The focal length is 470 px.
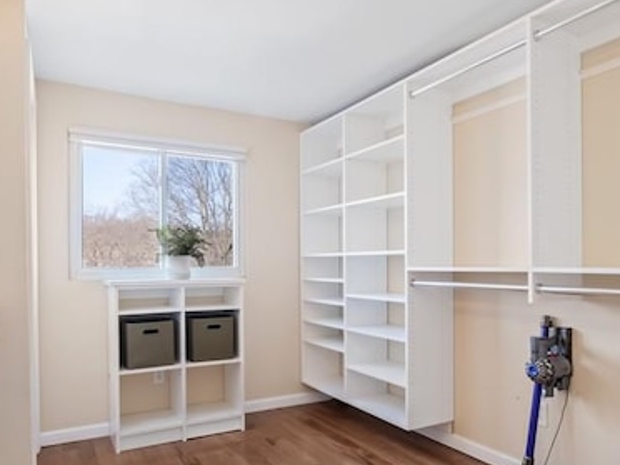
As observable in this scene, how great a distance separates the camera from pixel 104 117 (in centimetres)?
341

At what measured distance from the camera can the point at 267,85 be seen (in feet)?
11.0

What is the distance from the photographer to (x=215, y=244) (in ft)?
12.6

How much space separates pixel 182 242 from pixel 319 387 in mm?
1583

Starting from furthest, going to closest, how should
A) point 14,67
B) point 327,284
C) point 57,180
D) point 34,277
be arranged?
point 327,284
point 57,180
point 34,277
point 14,67

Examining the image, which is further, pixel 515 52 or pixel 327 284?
pixel 327 284

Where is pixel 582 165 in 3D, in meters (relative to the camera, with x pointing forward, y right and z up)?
(2.34, 1.33, 0.32)

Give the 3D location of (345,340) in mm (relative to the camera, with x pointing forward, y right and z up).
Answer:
(3430, 261, -805)

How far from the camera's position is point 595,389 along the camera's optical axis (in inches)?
87.3

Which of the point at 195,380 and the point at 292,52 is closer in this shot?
the point at 292,52

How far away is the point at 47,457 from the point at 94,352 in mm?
696

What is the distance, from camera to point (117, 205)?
11.4 feet

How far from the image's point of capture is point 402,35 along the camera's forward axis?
8.82 ft

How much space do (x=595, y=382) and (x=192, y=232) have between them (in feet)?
8.55

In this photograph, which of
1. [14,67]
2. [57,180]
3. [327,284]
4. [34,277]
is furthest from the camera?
[327,284]

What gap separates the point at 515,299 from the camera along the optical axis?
104 inches

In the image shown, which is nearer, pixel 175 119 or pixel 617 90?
pixel 617 90

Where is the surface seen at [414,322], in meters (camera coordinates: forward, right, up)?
(2.86, 0.64, -0.56)

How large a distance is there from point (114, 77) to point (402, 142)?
6.37ft

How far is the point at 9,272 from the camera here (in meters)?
2.12

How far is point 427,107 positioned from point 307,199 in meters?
1.38

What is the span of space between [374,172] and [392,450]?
6.38 ft

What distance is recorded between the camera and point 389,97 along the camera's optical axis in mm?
3144
